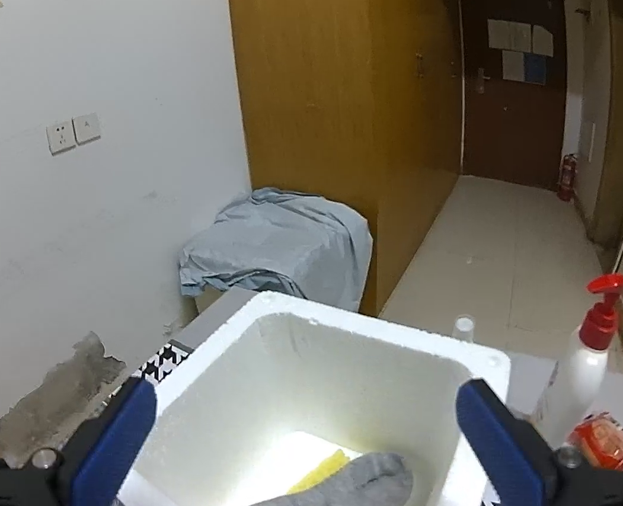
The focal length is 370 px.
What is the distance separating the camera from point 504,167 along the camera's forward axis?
10.471ft

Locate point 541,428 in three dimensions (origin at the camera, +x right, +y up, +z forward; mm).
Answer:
(186, -137, 223)

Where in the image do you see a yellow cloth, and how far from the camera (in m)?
(323, 466), 0.266 m

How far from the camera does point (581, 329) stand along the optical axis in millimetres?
203

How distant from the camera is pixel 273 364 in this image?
0.255m

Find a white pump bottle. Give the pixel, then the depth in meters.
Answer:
(578, 377), 0.193 meters

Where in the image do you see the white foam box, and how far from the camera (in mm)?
(376, 335), 213 mm

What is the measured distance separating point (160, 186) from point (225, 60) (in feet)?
1.926

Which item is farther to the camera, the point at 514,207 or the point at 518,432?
the point at 514,207

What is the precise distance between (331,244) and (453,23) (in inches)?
97.94

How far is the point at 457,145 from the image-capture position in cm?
308.8

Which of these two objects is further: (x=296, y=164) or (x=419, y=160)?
(x=419, y=160)

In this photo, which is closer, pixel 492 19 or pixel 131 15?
pixel 131 15

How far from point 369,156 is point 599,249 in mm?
1959

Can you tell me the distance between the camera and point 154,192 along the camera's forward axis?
115.2 cm

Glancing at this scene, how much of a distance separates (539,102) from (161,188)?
330.4cm

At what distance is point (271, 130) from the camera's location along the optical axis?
1433mm

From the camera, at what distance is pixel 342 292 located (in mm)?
1325

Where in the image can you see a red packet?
(607, 436)

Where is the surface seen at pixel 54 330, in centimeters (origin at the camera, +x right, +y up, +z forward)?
(-77.5, -22.0, 87.6)

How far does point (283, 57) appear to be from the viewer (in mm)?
1245
